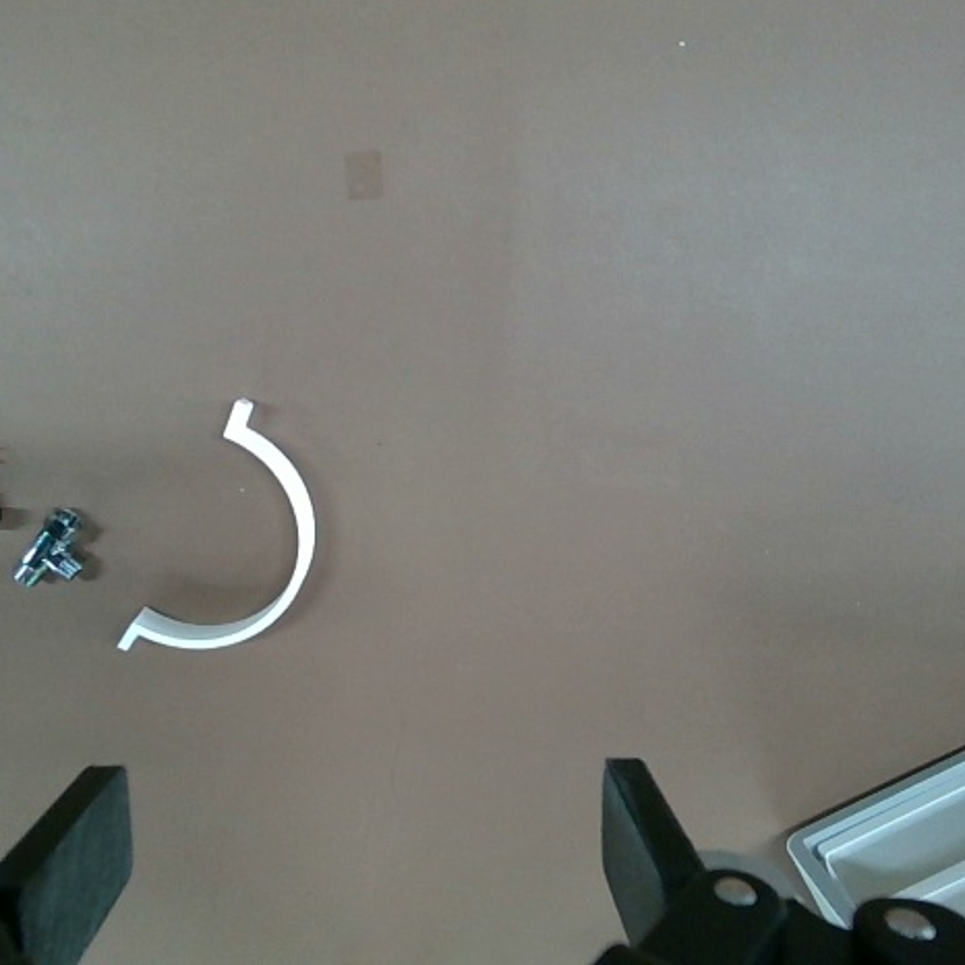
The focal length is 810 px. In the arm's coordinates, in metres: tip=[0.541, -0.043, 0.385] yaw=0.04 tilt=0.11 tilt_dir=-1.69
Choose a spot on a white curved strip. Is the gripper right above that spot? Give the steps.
White curved strip: pixel (150, 624)
Spot straight below the gripper: (415, 457)
Offset right in the picture ≈ -0.189 m
Offset up in the picture ≈ -0.114 m
Picture right, in the arm's axes = (cos(yaw), sin(yaw)) = (cos(0.04), sin(0.04)) = (0.999, 0.040)
Picture up, in the arm's axes = (-sin(yaw), cos(yaw)) = (-0.040, 0.999)
Move = offset right × picture right + offset up × picture up = -0.189 × (0.999, 0.040) + (-0.114) × (-0.040, 0.999) = (-0.184, -0.121) m
Goal = tip + move = (0.541, -0.043) + (-0.184, -0.121) = (0.357, -0.164) m
Length of the move = √((-0.184)² + (-0.121)²) = 0.220 m
Lined up (within 0.02 m)? 0.220 ≥ 0.02, so no
